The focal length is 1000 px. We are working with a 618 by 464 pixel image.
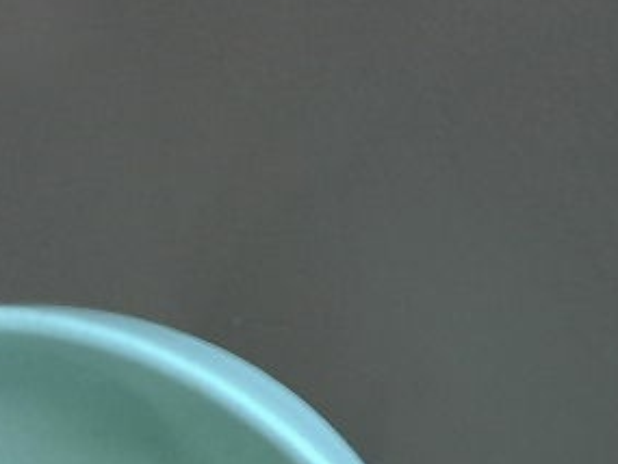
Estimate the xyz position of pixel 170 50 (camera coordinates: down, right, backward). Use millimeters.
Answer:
(-36, -28, -202)

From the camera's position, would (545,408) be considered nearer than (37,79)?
Yes

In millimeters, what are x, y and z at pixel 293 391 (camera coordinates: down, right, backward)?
(32, -3, -206)

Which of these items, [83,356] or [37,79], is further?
[37,79]

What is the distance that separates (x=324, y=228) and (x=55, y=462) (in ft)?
0.217

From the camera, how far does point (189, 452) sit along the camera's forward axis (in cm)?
18.8

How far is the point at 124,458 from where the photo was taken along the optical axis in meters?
0.189

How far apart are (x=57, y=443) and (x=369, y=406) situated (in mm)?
59

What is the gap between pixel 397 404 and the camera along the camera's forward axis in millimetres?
199

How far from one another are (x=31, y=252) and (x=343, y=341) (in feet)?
0.234

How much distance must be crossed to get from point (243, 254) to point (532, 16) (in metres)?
0.074

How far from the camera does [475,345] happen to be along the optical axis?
0.193 m

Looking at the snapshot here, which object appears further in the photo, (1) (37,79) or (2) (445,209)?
(1) (37,79)

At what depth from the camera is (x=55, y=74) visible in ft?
0.692

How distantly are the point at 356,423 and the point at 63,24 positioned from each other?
0.332 ft

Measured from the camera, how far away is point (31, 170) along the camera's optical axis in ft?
0.710

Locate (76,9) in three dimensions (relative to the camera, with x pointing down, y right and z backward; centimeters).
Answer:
(-4.6, -4.7, -20.7)

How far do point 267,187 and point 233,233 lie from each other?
0.48 inches

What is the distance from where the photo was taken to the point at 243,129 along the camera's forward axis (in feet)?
0.656

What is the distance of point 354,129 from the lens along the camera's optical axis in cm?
19.3

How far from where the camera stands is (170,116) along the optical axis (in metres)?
0.204
